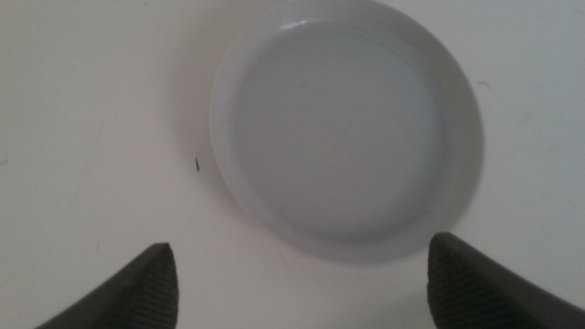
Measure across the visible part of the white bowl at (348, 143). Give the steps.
Actual size: about 19.4 cm
Opposite edges: (211, 131), (481, 131)
Size in pixels = 481 - 211 = 270 px
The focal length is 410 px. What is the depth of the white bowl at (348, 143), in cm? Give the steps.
Distance from the camera = focal length * actual size / size in pixels = 410 * 19.4 / 270 = 29.5 cm
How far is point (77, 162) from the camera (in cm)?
24.8
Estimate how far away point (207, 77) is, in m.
0.280
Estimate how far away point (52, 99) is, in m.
0.257
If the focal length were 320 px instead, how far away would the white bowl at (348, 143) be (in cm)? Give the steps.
Distance from the camera = focal length * actual size / size in pixels = 320 * 19.4 / 270 = 23.0 cm
